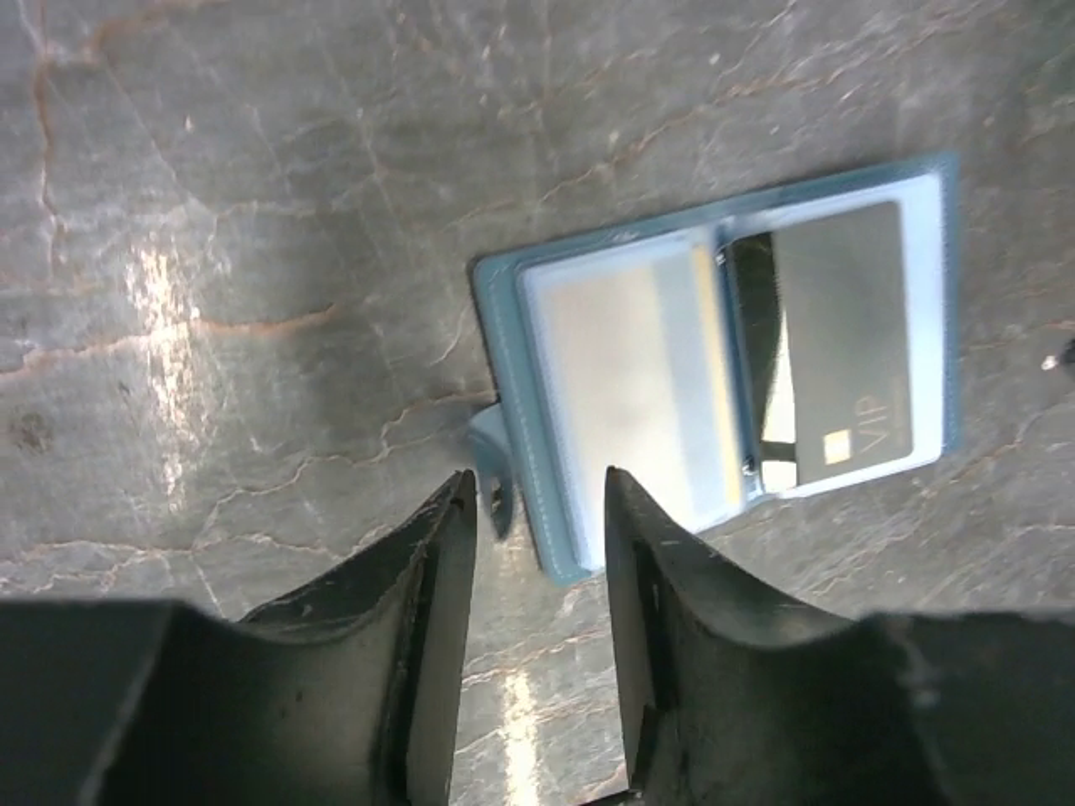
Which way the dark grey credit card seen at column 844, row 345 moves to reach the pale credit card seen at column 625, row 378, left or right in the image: left.
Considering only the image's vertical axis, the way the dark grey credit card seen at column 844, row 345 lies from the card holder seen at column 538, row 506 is up.
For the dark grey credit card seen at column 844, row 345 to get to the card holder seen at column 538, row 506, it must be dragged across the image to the left.
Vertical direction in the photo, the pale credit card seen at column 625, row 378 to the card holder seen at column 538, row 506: down.
